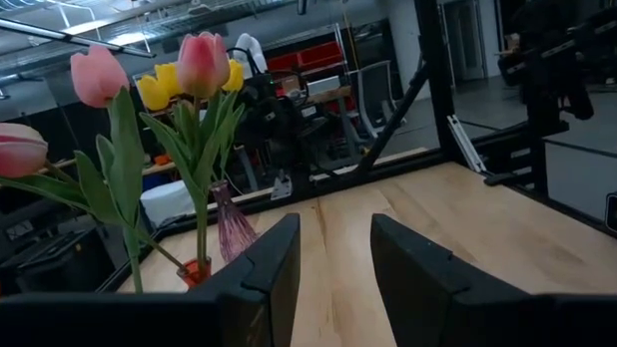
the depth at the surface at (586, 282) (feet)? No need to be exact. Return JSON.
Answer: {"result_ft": 1}
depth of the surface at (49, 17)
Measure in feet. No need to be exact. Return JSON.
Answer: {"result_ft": 15}
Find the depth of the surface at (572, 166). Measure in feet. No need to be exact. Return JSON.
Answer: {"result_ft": 8}
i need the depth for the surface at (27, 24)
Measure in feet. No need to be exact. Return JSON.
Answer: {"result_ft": 14}
